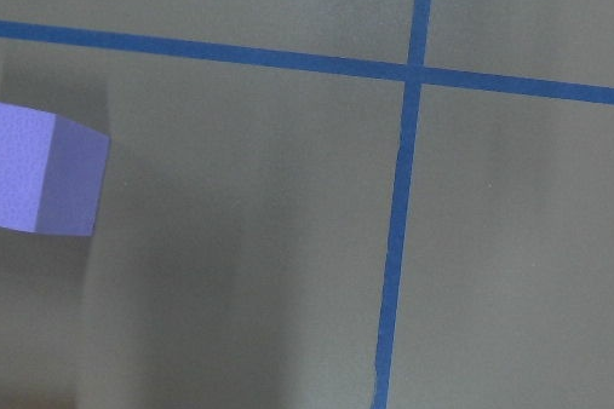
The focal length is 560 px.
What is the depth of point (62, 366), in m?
0.34
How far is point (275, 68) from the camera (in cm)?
34.0
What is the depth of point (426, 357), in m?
0.35
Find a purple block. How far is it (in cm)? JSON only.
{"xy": [46, 159], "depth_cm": 27.7}
